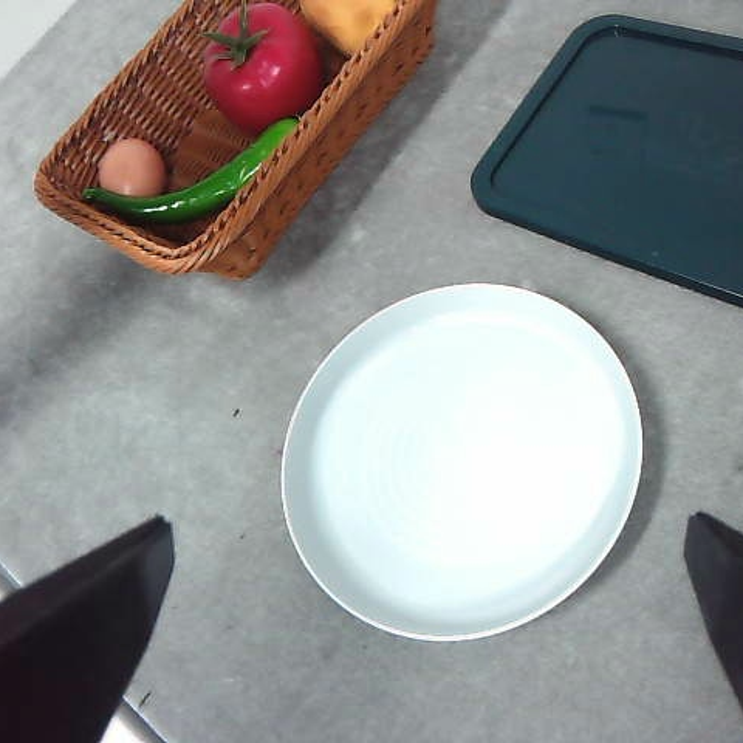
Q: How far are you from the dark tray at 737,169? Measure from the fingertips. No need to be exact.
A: From the fingertips, the distance to the dark tray comes to 34 cm.
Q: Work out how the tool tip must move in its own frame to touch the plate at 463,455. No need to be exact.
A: The hand-frame displacement from the fingertips to the plate at 463,455 is 2 cm to the right, 10 cm down and 22 cm forward.
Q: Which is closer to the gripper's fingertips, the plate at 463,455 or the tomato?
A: Of the two candidates, the plate at 463,455 and the tomato, the one nearest the TCP is the plate.
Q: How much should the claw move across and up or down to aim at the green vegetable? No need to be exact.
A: The lateral and vertical move bringing the gripper in line with the green vegetable is 14 cm to the left and 1 cm up.
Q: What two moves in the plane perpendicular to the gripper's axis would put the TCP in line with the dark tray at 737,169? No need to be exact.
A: In the tool frame, pointing the fingers straight at the dark tray at 737,169 calls for a shift of 17 cm to the right and 4 cm up.
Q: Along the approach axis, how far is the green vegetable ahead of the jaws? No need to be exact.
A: The fingertips would come level with the green vegetable after a forward move of 37 cm.
